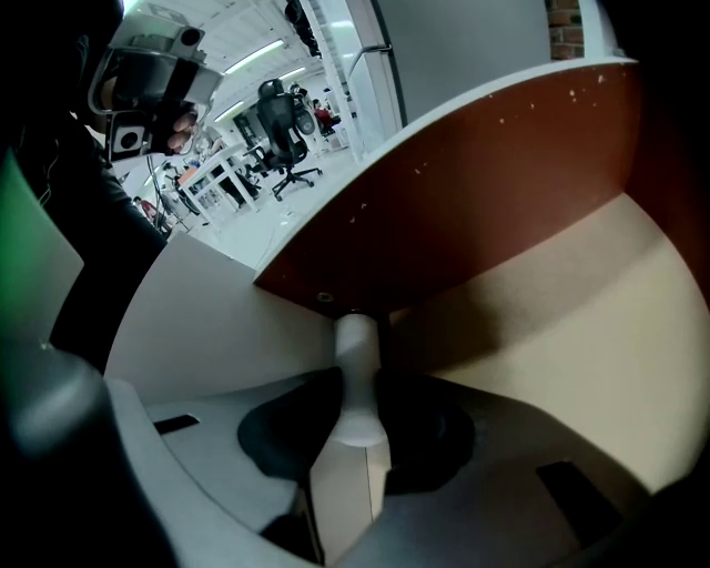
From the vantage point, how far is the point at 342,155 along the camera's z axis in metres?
1.797

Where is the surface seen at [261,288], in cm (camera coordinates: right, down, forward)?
(-6.6, 0.3, 10.6)

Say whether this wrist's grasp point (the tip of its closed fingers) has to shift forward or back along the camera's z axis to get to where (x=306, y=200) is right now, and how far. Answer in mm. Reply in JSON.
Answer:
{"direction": "forward", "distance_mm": 1241}

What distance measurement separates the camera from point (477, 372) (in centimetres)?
9.0

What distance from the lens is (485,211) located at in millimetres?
69

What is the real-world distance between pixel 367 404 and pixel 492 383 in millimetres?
84

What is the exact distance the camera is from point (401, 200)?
0.215 feet

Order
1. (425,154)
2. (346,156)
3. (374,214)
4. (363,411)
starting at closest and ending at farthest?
(425,154), (374,214), (363,411), (346,156)

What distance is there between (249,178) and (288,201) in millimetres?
1123

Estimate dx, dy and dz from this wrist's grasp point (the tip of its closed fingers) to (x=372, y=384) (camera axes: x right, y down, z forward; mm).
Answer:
(18, 17, 0)

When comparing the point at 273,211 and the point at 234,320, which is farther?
the point at 273,211

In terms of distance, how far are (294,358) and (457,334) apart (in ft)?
0.379

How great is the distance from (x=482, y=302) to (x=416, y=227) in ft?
0.261

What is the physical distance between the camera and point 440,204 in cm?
6.7

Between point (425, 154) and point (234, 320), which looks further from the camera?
point (234, 320)

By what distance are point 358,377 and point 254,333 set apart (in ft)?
0.246

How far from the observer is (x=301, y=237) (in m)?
0.079

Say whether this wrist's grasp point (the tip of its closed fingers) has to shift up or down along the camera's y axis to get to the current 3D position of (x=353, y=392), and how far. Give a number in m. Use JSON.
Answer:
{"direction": "down", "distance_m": 0.022}

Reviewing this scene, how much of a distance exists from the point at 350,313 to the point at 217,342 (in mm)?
98

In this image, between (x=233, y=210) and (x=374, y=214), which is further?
(x=233, y=210)

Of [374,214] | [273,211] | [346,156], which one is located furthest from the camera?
[346,156]

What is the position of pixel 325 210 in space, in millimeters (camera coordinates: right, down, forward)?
(-13, -32, 68)

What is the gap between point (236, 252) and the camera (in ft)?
4.073

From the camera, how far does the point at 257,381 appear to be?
0.078 metres

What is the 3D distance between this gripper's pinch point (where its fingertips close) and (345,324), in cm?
3.3

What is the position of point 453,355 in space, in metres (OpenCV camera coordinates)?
(0.069, 0.051, 0.104)

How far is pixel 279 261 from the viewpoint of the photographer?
0.293ft
